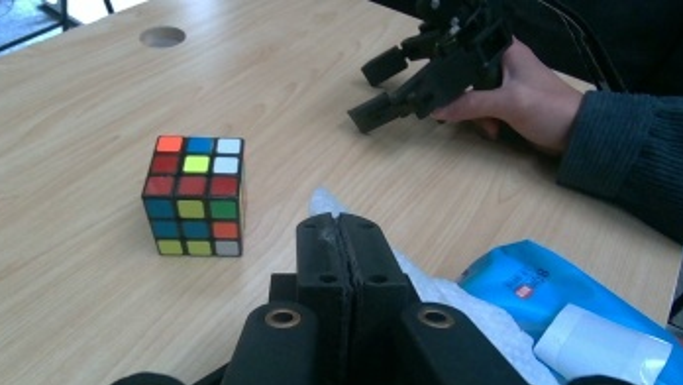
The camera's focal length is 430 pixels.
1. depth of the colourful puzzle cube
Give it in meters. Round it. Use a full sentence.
The camera is separated from the colourful puzzle cube by 0.24 m.
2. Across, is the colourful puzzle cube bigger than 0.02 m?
yes
